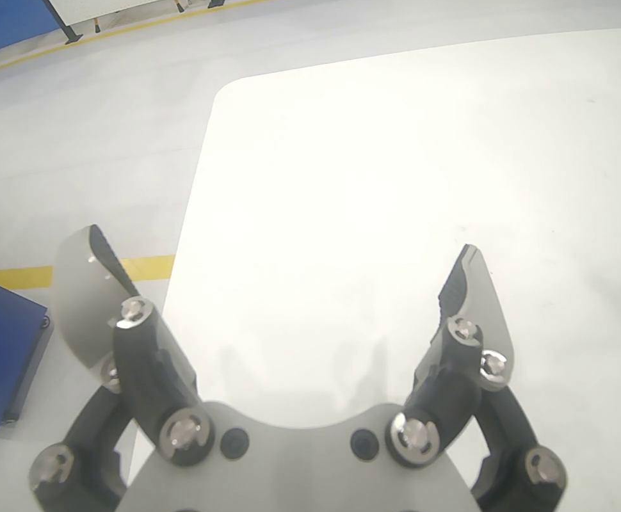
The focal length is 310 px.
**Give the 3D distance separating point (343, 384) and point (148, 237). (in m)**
1.254 m

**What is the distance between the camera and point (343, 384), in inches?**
9.8 in

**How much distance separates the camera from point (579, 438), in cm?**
20.8 cm

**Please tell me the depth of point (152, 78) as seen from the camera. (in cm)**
201.0 cm

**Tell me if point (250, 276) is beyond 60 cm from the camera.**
No

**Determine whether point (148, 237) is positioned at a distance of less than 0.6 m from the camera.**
No

